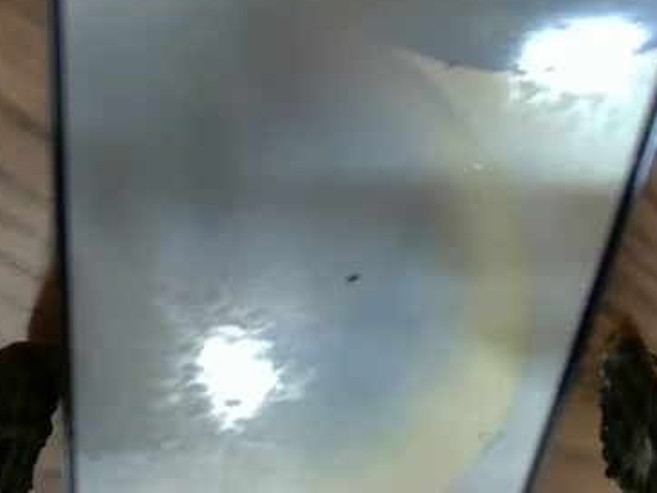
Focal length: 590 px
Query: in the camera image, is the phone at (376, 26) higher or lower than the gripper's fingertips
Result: Higher.
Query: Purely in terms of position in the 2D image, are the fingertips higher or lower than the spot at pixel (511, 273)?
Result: Lower.
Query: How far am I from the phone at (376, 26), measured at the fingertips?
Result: ~56 mm.
